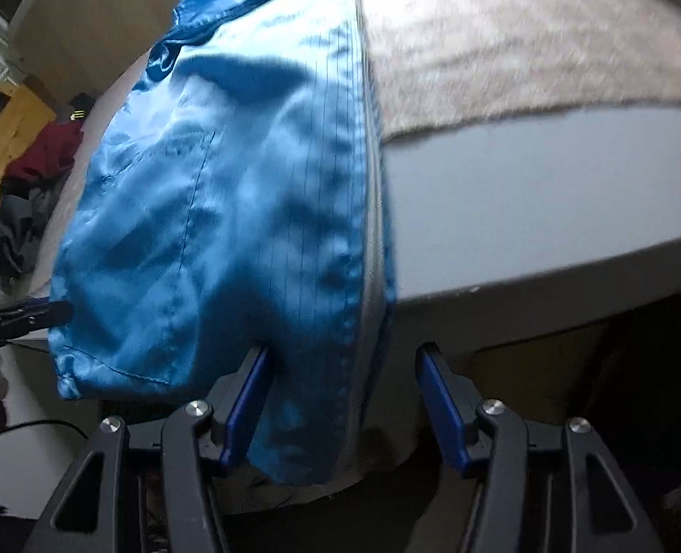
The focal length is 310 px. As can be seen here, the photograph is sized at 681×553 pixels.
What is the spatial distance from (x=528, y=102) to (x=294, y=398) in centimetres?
17.1

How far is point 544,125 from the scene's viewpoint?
4.33 inches

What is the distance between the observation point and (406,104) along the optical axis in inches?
5.37

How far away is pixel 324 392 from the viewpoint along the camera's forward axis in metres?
0.110

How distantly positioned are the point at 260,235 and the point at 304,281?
26 mm

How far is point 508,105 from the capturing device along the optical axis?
117mm

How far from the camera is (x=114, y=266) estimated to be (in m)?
0.146

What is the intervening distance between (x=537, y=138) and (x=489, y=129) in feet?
0.077

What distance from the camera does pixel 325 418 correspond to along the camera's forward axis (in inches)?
4.41

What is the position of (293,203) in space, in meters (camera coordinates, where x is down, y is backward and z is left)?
(-0.027, -0.112, 0.017)

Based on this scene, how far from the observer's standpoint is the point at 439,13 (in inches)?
5.96

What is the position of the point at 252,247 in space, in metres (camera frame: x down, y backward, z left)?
(-0.011, -0.114, 0.033)

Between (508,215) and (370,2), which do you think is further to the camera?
(370,2)

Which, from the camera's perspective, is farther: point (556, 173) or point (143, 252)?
point (143, 252)

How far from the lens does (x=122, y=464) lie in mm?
52

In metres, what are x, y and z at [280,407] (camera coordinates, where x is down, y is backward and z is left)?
(0.053, -0.118, 0.024)

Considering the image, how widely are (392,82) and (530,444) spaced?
172 mm

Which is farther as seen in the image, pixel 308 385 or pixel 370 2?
pixel 370 2

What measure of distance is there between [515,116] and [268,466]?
20.3cm

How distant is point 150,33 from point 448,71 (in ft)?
2.094

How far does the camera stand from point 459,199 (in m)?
0.118
